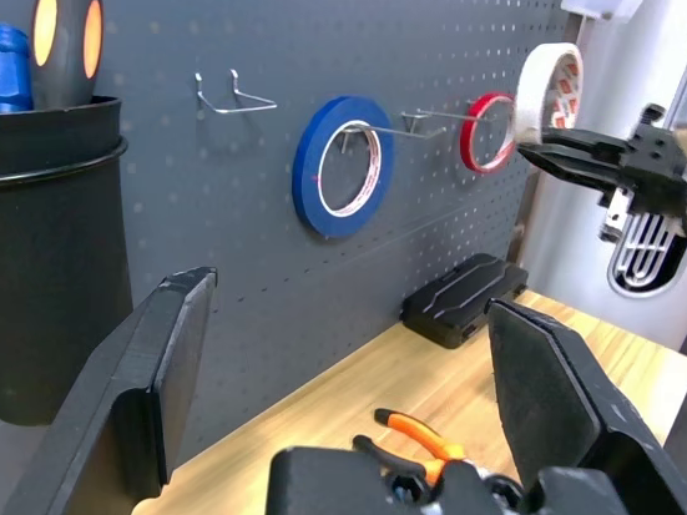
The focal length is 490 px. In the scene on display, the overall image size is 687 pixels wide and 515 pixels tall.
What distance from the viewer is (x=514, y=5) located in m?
0.539

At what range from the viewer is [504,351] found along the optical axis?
0.369ft

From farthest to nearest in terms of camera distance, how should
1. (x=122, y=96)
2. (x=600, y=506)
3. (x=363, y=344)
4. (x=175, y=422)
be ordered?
1. (x=363, y=344)
2. (x=122, y=96)
3. (x=175, y=422)
4. (x=600, y=506)

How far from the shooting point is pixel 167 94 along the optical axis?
0.929ft

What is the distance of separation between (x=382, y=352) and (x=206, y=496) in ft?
0.785

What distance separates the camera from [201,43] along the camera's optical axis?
0.952 ft

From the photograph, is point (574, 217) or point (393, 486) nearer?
point (393, 486)

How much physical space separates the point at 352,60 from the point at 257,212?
14.0 centimetres

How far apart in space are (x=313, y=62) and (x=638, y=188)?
262 mm

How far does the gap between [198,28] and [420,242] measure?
1.043 feet

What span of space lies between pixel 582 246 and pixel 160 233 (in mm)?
845

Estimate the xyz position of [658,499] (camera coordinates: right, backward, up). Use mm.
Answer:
(46, -72, -35)

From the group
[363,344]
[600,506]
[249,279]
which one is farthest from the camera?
[363,344]

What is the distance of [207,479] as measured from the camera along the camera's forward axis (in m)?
0.404

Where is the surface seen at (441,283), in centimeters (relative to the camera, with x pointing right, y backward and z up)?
(11.9, -60.5, -3.2)

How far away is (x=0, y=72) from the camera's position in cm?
20.1

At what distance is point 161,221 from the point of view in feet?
0.988

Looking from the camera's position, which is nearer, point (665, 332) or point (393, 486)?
point (393, 486)

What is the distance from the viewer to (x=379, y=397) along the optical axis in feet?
1.592

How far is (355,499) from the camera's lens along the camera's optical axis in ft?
0.189

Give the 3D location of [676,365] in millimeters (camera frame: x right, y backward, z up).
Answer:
(394, -591, -129)

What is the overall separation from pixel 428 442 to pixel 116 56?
370mm

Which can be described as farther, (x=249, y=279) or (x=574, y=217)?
(x=574, y=217)
